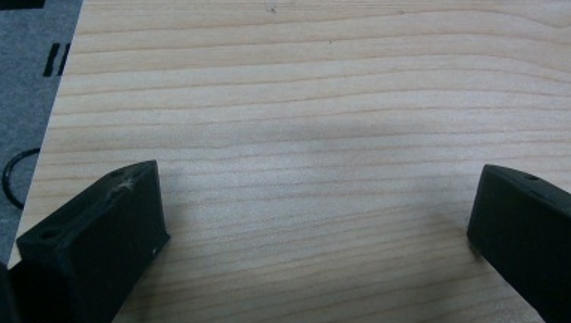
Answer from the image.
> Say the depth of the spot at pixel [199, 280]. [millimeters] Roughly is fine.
94
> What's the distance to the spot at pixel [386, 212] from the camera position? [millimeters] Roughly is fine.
102
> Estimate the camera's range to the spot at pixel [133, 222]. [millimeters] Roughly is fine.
71
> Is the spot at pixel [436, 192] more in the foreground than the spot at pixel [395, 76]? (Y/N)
Y
